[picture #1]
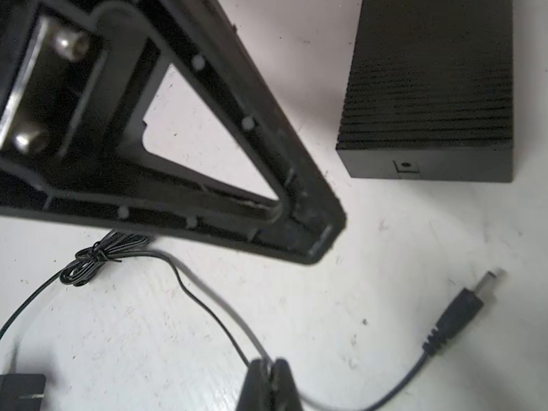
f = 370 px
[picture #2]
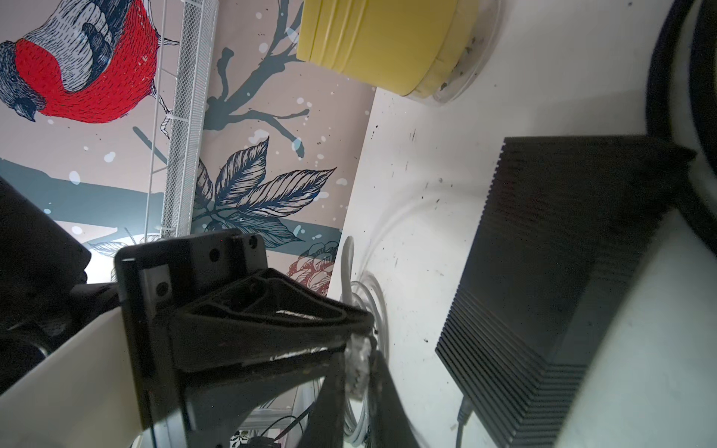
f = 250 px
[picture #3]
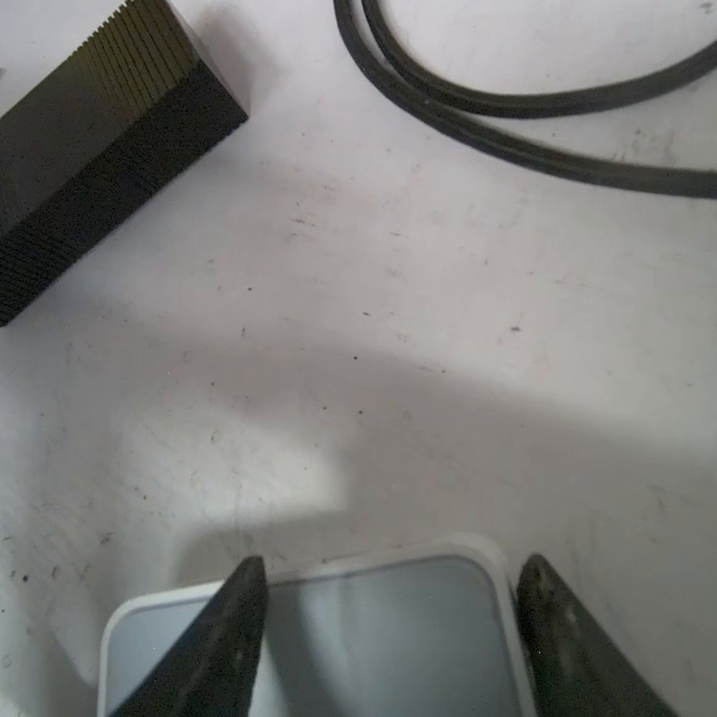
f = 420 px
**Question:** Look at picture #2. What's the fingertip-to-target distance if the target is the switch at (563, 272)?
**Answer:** Approximately 9.6 cm.

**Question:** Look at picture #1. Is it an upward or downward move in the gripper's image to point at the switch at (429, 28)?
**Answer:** It has to go up to point at the switch at (429, 28).

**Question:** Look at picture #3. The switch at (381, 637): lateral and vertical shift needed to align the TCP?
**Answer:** Slide 0.2 cm left and 0.6 cm down.

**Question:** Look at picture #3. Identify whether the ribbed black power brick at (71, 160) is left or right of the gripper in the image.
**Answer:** Left, as far as I can tell.

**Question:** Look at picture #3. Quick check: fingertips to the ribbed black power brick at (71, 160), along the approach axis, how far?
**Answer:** Approx. 11.0 cm.

